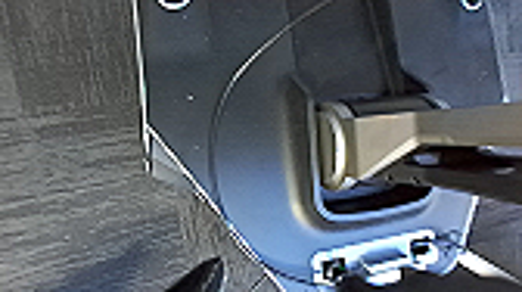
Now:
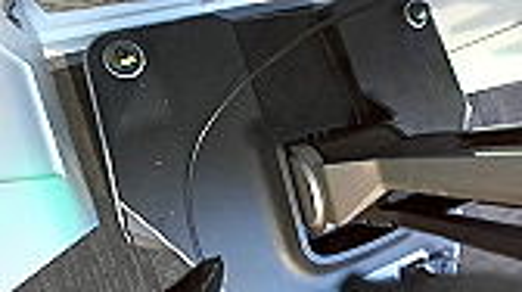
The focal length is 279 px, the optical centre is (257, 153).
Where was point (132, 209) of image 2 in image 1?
[158, 135]
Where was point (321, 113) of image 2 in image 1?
[354, 80]
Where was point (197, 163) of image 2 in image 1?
[226, 104]
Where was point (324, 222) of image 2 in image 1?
[343, 176]
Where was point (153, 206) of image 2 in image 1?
[179, 138]
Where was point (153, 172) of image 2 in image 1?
[184, 105]
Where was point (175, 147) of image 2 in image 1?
[208, 84]
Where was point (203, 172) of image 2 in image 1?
[231, 114]
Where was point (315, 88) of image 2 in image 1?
[352, 54]
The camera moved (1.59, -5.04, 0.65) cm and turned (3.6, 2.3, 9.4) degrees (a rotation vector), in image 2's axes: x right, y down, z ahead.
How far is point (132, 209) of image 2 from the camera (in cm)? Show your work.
In image 1: (158, 135)
Lens distortion: small
Without the rotation = (158, 135) rotated by (-3.6, -2.3, -9.4) degrees = (145, 170)
Shift in y = 170 - 209 = -39 px
Pixels from centre = 170 - 153 = 17 px
Depth = (focal length · move down - pixels from centre · move ahead) / shift = (279 · (-5.04) - 17 · 0.65) / (-39) = (-1406.16 - 11.05) / (-39) = -1417.21 / (-39) = 36.3 cm
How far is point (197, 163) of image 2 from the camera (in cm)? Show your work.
In image 1: (226, 104)
Lens distortion: small
Without the rotation = (226, 104) rotated by (-3.6, -2.3, -9.4) degrees = (209, 128)
Shift in y = 128 - 163 = -35 px
Pixels from centre = 128 - 153 = -25 px
Depth = (focal length · move down - pixels from centre · move ahead) / shift = (279 · (-5.04) - (-25) · 0.65) / (-35) = (-1406.16 - (-16.25)) / (-35) = -1389.91 / (-35) = 39.7 cm
